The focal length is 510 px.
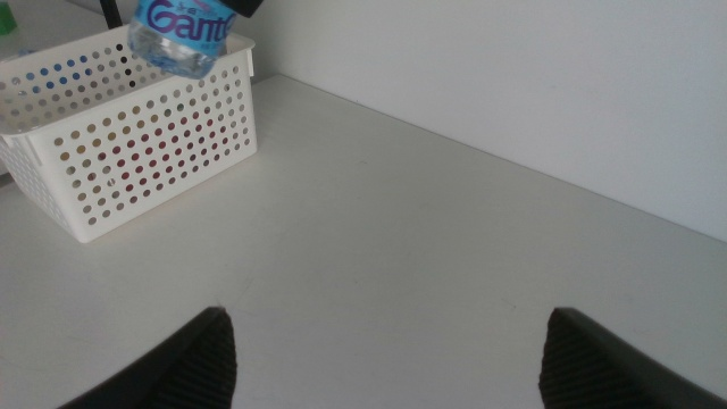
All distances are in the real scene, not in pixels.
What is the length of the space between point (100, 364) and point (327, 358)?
184 millimetres

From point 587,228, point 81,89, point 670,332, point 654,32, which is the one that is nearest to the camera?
point 670,332

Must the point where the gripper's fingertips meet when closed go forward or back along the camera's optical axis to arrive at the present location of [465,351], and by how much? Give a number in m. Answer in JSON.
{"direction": "forward", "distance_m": 0.305}

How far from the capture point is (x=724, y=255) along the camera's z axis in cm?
51.4

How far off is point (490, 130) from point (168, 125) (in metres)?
0.385

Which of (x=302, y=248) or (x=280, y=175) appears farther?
(x=280, y=175)

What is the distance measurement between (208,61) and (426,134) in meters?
0.391

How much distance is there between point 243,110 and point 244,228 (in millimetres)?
161

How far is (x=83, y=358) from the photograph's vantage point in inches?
16.65

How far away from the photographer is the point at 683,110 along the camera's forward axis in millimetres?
498

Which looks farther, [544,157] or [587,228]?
[544,157]

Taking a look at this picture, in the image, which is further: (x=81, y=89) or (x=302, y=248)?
(x=81, y=89)

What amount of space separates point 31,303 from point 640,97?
61.7 cm

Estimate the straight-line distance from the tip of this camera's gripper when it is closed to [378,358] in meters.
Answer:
0.315

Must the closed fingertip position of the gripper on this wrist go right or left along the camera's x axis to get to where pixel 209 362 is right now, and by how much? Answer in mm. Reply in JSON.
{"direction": "left", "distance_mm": 36}

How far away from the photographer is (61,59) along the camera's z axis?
1.976 feet

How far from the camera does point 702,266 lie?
1.642ft

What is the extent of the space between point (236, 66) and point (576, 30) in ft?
1.202

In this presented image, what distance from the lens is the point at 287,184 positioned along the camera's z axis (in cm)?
62.3

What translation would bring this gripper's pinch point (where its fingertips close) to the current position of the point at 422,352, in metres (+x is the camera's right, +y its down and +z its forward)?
(0.047, 0.088, 0.305)

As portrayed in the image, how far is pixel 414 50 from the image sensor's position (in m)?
0.667

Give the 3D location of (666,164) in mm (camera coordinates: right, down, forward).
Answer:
(321, -44, 535)

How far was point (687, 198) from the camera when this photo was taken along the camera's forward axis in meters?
0.540

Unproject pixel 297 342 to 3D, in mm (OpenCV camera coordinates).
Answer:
(-50, 115, 434)

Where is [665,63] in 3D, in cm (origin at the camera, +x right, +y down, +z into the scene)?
(29.1, -13.6, 48.6)

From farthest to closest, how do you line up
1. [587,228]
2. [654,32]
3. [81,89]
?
[81,89] > [587,228] > [654,32]

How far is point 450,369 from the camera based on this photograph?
16.14 inches
